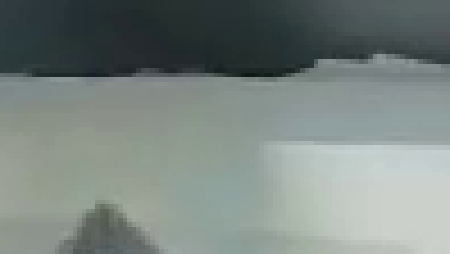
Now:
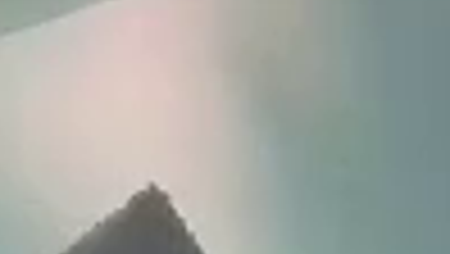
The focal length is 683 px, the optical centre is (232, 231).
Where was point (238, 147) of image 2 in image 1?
out of view
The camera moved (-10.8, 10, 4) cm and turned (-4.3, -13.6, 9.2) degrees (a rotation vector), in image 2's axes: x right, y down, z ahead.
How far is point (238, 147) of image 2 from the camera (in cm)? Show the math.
Same point in image 1: out of view, so can't triangulate
Depth by eye ~ 15.2 cm
